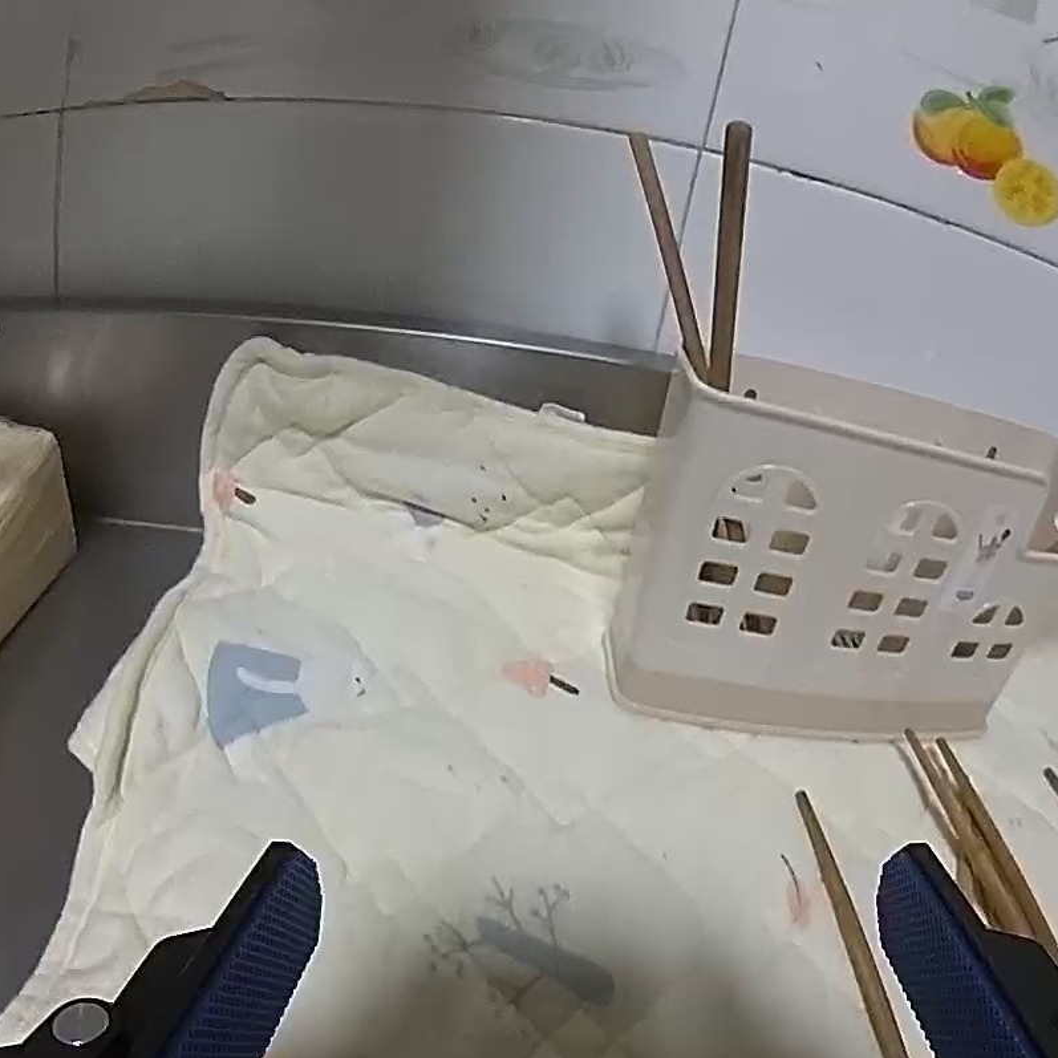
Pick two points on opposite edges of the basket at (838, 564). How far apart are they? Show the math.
Real size ≈ 15.4 cm
Opposite edges: (806, 733), (892, 390)
Size in pixels = √((892 − 806)² + (733 − 390)²) = 354 px
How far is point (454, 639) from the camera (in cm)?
35.2
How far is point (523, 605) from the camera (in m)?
0.382
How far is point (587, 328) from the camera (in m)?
0.390
